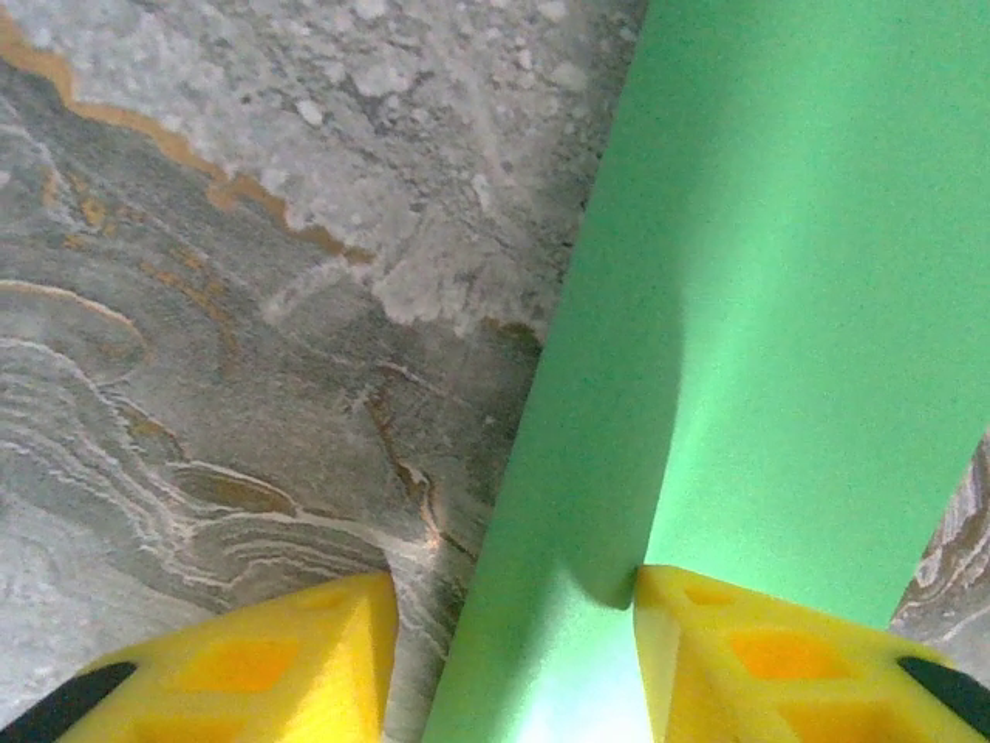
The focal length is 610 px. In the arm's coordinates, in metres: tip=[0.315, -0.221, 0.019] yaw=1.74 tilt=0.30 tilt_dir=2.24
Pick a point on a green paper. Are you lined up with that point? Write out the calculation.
Green paper: pixel (774, 279)
Going straight down, the gripper lands at: (511, 600)
Error right in the picture ~ 0.036 m
Error up in the picture ~ 0.049 m
Picture right, in the arm's axes = (cos(yaw), sin(yaw)) = (cos(1.74), sin(1.74)) = (-0.168, 0.986)
Picture up, in the arm's axes = (-sin(yaw), cos(yaw)) = (-0.986, -0.168)
Move = error right * picture right + error up * picture up = 0.036 * (-0.168, 0.986) + 0.049 * (-0.986, -0.168) = (-0.054, 0.027) m
Target = tip + move = (0.315, -0.221) + (-0.054, 0.027) = (0.261, -0.194) m
Length of the move = sqrt((-0.054)**2 + 0.027**2) = 0.060 m
Lined up (within 0.02 m)? 0.060 >= 0.02, so no
